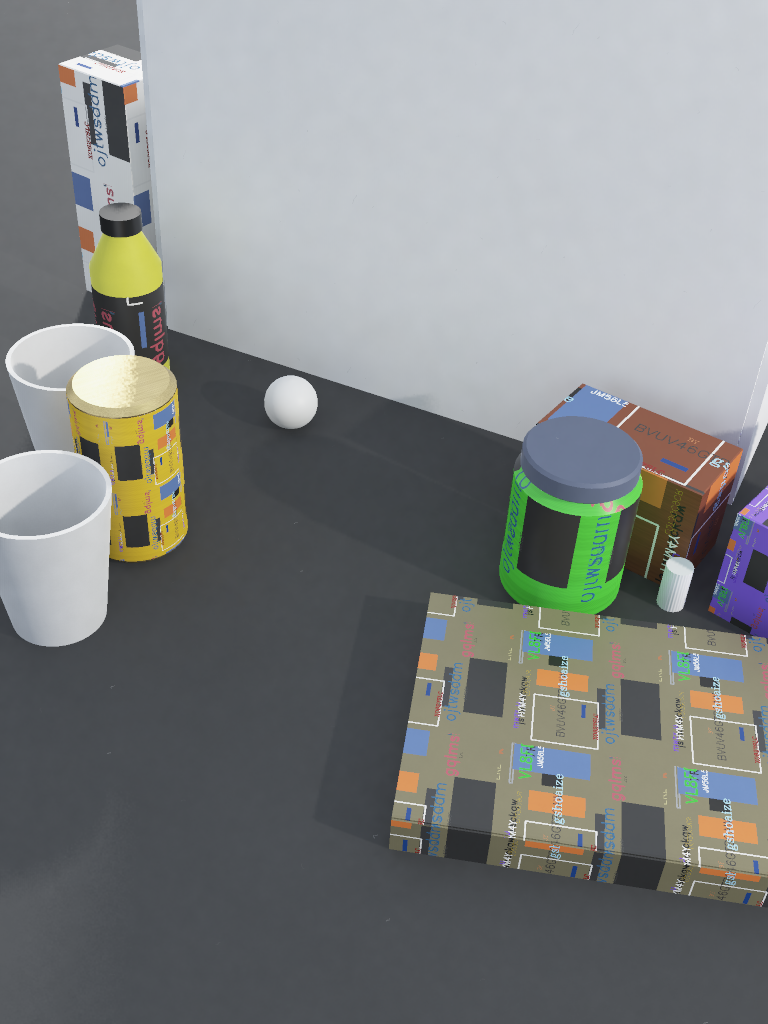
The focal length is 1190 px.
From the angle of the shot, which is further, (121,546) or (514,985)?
(121,546)

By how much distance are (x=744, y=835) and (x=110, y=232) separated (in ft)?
1.915

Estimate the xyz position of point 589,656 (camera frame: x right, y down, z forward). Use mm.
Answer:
(120, 84, 695)

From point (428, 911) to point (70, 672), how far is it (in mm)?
256

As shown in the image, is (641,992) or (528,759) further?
(528,759)

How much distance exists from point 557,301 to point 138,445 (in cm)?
30.5

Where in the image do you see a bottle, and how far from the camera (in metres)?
(129, 282), 0.870 metres

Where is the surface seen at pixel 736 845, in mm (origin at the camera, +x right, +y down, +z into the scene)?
(177, 167, 598)

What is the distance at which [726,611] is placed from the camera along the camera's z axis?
2.479 ft

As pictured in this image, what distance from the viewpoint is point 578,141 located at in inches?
29.47

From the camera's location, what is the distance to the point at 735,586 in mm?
741

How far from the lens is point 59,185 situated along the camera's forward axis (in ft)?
3.952

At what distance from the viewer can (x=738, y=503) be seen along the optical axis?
854 mm

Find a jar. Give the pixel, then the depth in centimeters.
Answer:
(571, 514), 69.4 centimeters

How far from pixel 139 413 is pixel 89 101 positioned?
1.141ft

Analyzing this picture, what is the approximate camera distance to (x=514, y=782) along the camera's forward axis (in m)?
0.622

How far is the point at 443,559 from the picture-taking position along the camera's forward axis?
793mm

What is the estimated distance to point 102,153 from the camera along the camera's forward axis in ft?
3.086

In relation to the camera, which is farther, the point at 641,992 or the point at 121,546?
the point at 121,546
